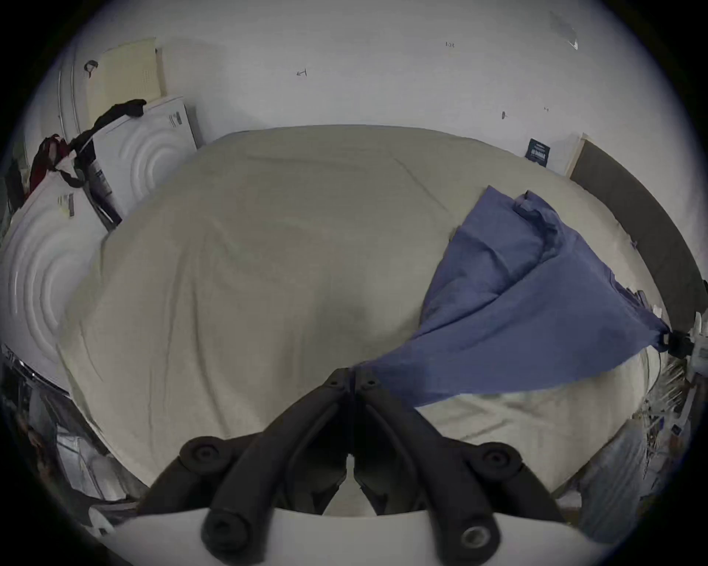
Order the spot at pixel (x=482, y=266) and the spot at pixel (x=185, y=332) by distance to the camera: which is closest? the spot at pixel (x=185, y=332)
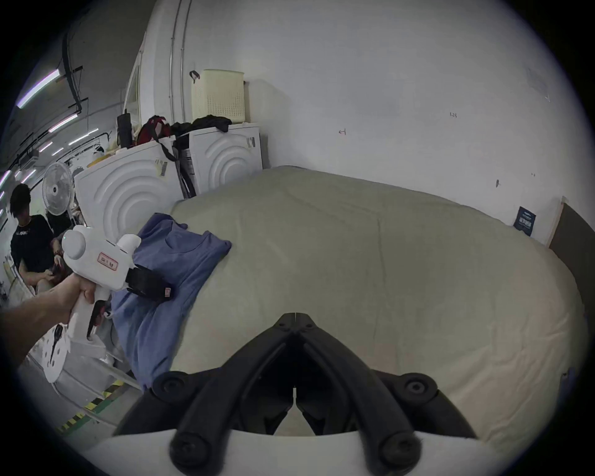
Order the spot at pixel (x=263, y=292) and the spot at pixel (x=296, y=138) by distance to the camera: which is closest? the spot at pixel (x=263, y=292)
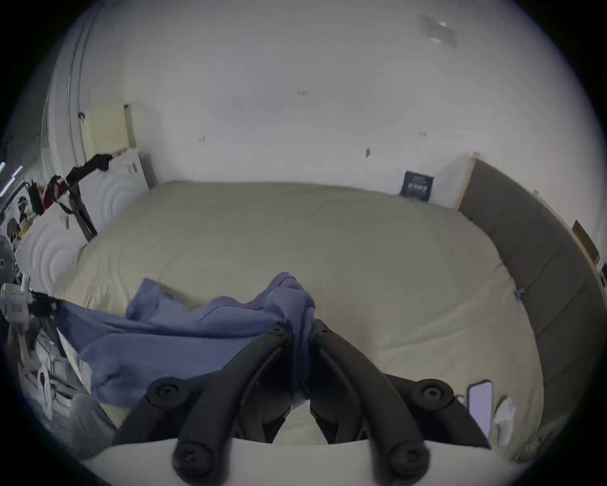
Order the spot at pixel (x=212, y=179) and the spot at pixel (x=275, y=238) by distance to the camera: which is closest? the spot at pixel (x=275, y=238)
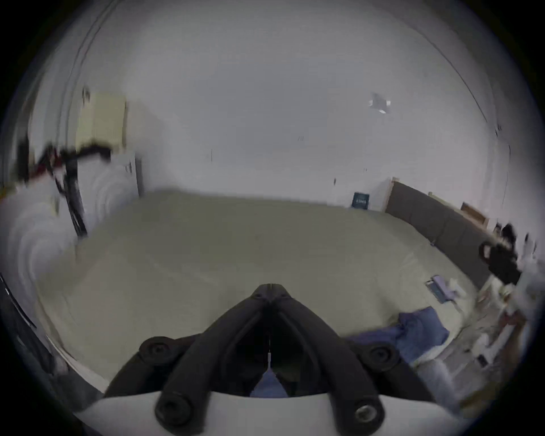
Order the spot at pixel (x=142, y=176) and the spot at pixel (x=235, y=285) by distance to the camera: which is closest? the spot at pixel (x=235, y=285)
